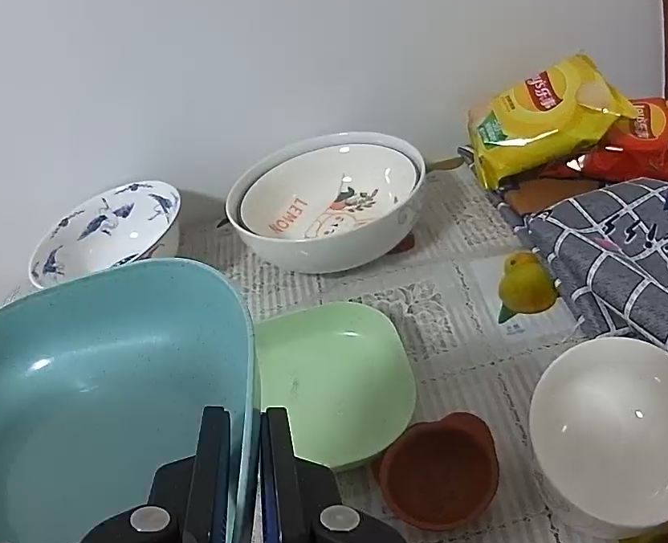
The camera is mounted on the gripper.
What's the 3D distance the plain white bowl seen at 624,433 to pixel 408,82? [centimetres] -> Estimated: 42.2 cm.
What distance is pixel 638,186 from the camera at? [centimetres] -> Approximately 39.9 cm.
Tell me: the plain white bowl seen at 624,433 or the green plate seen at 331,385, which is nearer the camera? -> It's the plain white bowl.
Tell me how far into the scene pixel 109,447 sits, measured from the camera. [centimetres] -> The camera is 13.5 cm from pixel 109,447.
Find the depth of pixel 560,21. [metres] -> Pixel 560,21 sits about 0.507 m away.
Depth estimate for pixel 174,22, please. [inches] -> 17.9 in, roughly.
